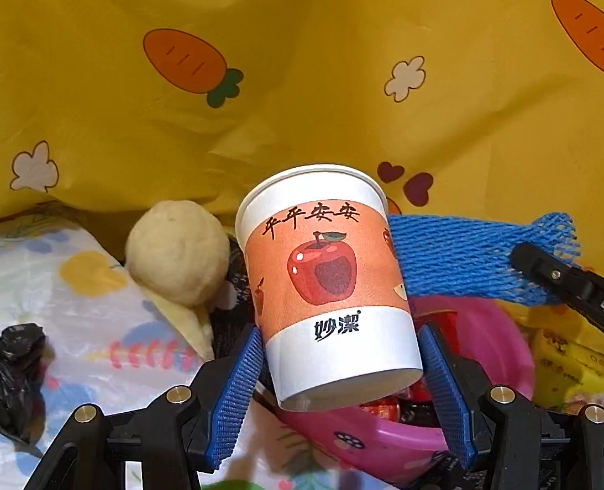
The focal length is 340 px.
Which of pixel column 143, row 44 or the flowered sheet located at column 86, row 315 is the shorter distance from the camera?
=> the flowered sheet located at column 86, row 315
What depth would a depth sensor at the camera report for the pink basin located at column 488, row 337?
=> about 29 cm
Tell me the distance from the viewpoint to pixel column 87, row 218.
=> about 40 cm
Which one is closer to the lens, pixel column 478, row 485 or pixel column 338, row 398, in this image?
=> pixel column 338, row 398
